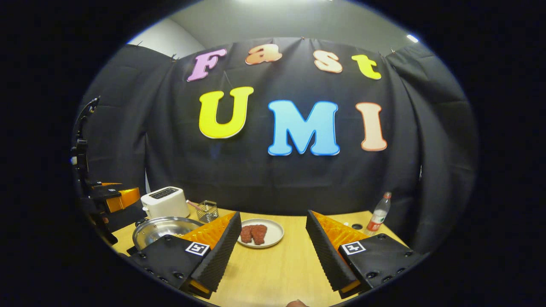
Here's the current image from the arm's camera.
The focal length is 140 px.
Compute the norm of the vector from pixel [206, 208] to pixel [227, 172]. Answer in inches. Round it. ~10 inches
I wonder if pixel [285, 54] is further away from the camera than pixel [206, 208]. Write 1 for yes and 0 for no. 1
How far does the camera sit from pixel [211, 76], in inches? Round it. ~27 inches
